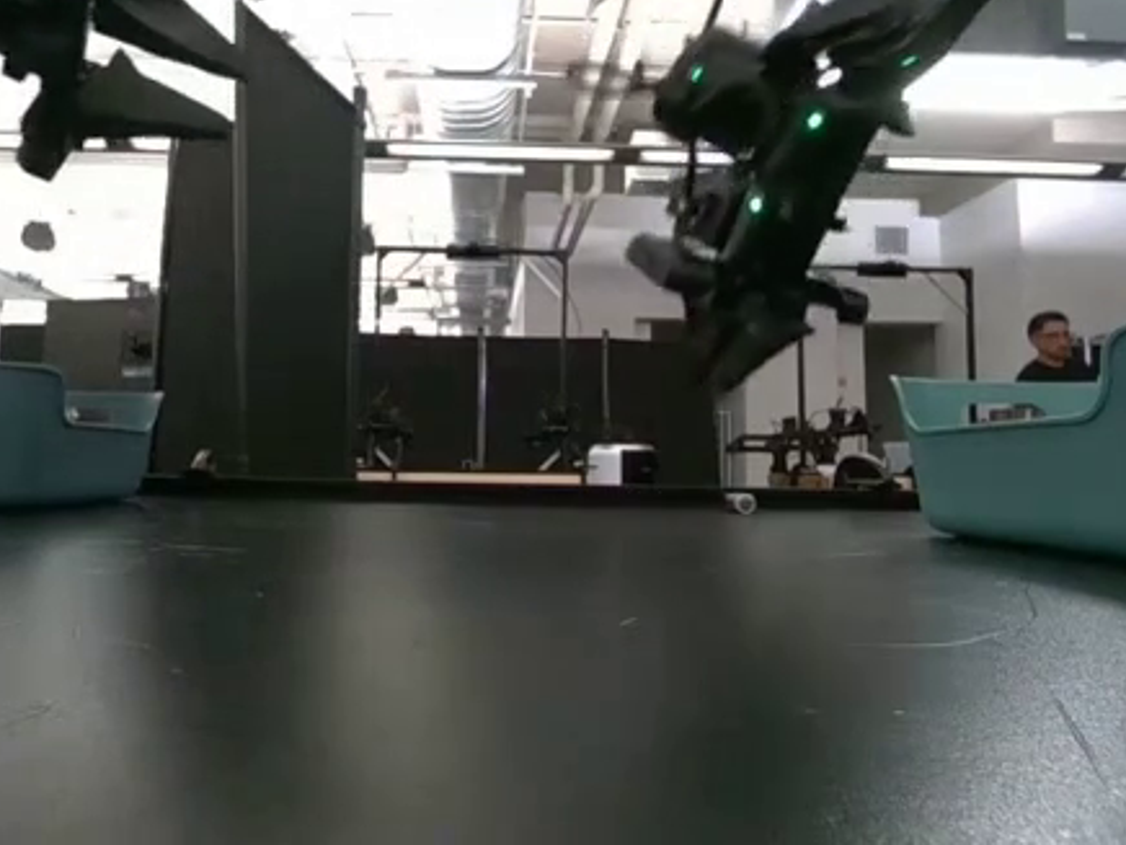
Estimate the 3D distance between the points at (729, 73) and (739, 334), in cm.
17.7
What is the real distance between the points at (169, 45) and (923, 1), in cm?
40.4
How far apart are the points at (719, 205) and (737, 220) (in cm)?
2.2
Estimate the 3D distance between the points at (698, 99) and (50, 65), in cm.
36.9
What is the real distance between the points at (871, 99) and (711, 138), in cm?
9.8
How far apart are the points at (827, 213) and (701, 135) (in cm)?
9.6
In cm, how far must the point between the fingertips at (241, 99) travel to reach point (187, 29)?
4.7
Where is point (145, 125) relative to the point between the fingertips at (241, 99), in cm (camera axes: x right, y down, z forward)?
-4.7, 1.5, -0.6
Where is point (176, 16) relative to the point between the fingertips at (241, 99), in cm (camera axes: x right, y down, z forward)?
-1.9, -2.6, -3.9
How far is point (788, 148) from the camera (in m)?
0.510
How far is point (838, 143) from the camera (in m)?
0.498
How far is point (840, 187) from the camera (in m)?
0.514
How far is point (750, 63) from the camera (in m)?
0.530
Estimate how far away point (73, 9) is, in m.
0.399
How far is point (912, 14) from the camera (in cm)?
47.5
